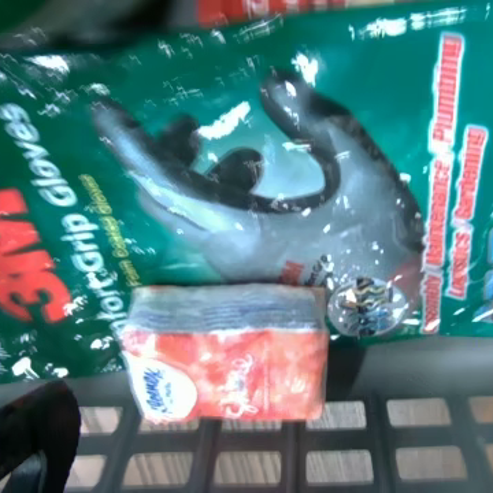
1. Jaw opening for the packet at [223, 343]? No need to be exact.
Maybe 0.05 meters.
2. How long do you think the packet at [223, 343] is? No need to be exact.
Around 0.07 meters, longest side.
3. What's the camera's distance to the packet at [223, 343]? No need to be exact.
Maybe 0.16 meters.
